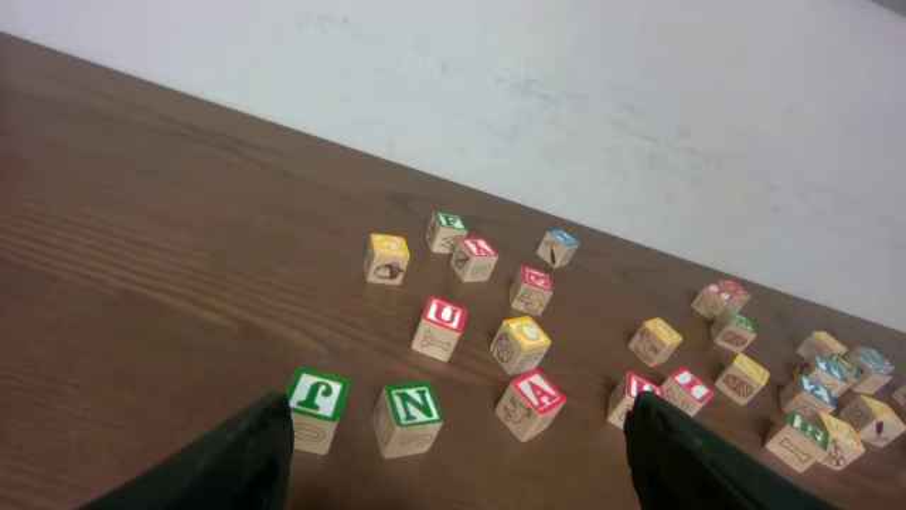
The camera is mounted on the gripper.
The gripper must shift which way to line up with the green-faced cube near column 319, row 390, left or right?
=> Left
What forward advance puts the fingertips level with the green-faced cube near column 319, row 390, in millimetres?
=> 118 millimetres
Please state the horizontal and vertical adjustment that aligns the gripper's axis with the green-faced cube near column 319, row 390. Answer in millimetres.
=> Left by 73 millimetres, then down by 100 millimetres
